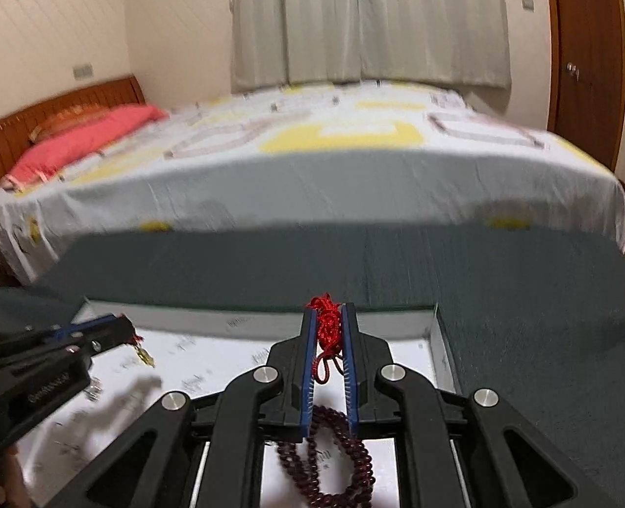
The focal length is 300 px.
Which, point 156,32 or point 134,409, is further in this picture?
point 156,32

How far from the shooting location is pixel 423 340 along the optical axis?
20.9cm

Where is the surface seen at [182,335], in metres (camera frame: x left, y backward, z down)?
(0.115, -0.240, 0.072)

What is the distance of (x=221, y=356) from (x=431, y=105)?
87.4cm

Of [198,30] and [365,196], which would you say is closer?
[365,196]

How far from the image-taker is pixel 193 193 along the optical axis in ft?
1.490

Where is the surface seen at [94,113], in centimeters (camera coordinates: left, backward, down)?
(109.5, -107.3, -67.6)

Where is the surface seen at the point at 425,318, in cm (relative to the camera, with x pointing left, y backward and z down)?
(-8.0, -20.1, 4.7)

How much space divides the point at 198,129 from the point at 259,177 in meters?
0.534

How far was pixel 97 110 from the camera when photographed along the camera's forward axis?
42.99 inches

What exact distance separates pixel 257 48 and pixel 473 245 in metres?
1.736

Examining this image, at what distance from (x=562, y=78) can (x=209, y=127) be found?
208.7cm

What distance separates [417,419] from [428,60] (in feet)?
5.805

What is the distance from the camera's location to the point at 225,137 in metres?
0.622

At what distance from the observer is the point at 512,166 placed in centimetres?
33.7

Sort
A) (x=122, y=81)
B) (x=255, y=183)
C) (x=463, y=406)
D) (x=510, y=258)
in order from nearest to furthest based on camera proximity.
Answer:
1. (x=463, y=406)
2. (x=510, y=258)
3. (x=255, y=183)
4. (x=122, y=81)

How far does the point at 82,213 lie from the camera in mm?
529

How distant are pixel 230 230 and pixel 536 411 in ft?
1.418

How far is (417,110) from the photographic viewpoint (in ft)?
2.222

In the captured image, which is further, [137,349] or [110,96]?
[110,96]

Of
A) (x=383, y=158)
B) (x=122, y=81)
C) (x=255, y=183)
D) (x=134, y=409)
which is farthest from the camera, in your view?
(x=122, y=81)

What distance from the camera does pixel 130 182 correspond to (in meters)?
0.483

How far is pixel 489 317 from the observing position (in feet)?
0.708
